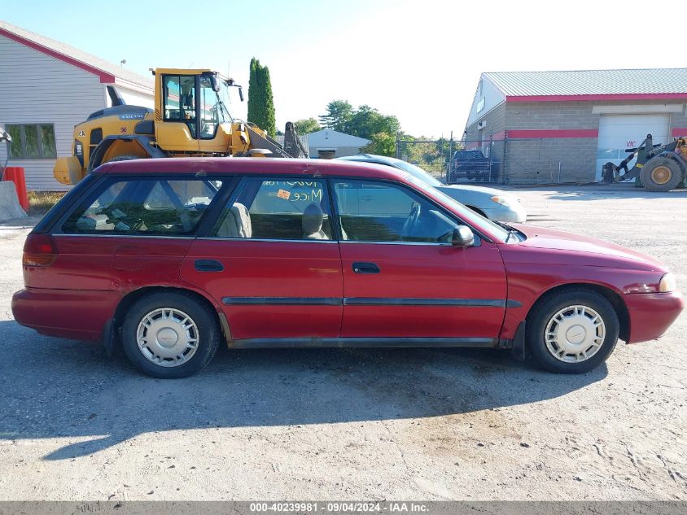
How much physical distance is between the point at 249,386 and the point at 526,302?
2.13 metres

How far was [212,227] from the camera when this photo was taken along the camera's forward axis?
3929 millimetres

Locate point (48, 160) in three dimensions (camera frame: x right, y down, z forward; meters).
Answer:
(-10.90, -3.58, 19.40)

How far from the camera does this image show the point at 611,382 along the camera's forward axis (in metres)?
3.90

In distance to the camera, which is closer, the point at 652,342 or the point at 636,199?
the point at 652,342

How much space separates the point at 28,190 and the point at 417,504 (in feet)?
68.9

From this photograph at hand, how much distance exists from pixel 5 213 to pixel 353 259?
40.3 feet

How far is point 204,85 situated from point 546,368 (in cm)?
1026

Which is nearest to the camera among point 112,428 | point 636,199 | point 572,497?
point 572,497

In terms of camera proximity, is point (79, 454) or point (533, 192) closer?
point (79, 454)

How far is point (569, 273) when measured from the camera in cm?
384

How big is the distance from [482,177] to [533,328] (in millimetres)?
24464

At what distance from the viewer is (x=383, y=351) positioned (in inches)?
178

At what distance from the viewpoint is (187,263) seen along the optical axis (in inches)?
152

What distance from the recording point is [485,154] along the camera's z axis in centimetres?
2943

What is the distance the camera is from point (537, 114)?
26.9m

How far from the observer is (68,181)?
42.3 ft

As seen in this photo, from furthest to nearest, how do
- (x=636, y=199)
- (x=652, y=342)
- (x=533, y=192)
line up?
(x=533, y=192), (x=636, y=199), (x=652, y=342)

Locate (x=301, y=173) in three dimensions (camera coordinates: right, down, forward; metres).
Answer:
(-0.32, -0.64, 4.00)

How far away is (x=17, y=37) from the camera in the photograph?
1848 centimetres

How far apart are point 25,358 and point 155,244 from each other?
5.34 feet

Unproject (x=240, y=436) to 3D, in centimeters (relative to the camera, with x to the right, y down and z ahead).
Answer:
(-62, 108, 318)

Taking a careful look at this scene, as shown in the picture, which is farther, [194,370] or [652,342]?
[652,342]
